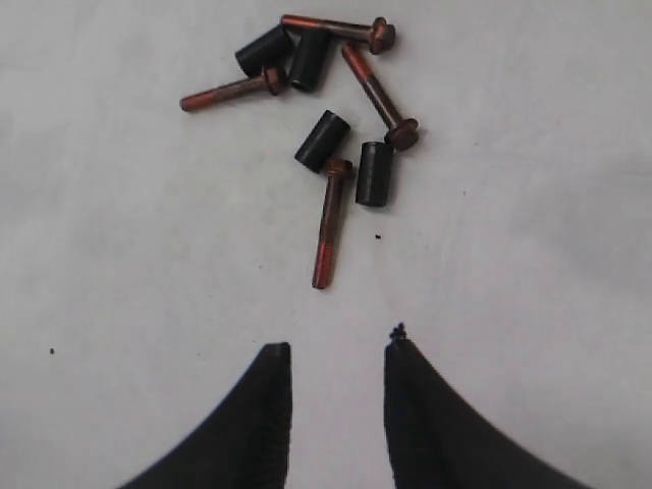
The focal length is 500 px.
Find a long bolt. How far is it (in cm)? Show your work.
Location: (340, 168)
Edge pixels: (319, 288), (341, 159)
Size in pixels = √((341 - 319)² + (288 - 159)²) = 131 px
Physical size ≈ 7.3 cm
Distance = focal length · physical size / size in pixels = 500 · 7.3 / 131 = 27.9 cm
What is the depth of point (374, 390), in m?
0.27
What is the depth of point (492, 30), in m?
0.28
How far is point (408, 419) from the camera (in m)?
0.09
